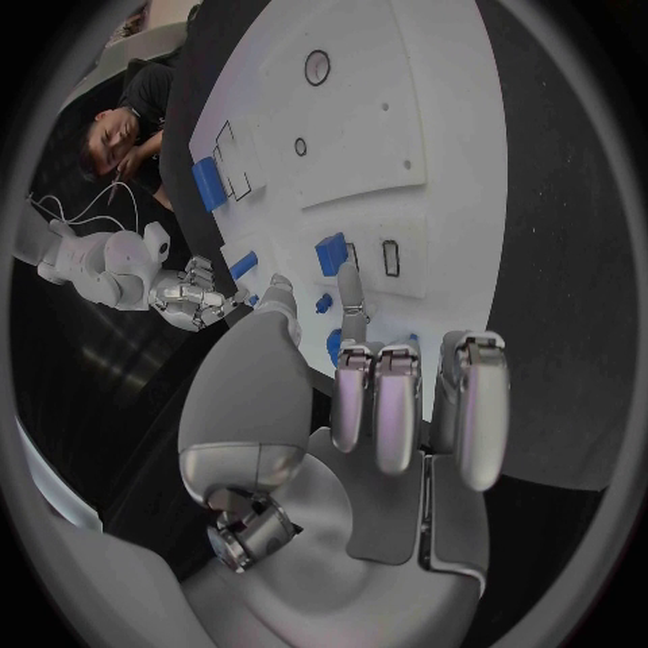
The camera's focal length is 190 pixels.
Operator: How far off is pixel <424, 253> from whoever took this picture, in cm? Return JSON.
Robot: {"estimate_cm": 11.0}
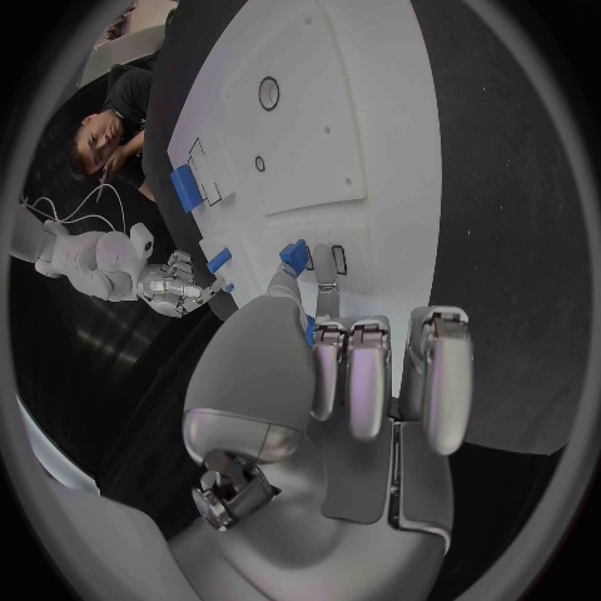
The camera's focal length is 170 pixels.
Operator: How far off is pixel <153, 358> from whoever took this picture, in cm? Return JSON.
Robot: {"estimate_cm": 90.0}
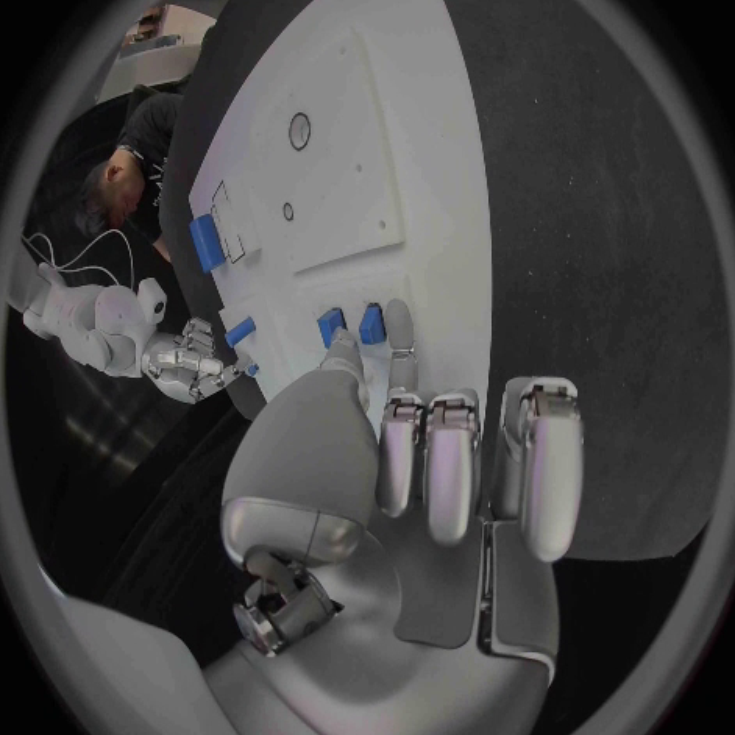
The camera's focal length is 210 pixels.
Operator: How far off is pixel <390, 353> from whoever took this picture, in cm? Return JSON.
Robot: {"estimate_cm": 15.7}
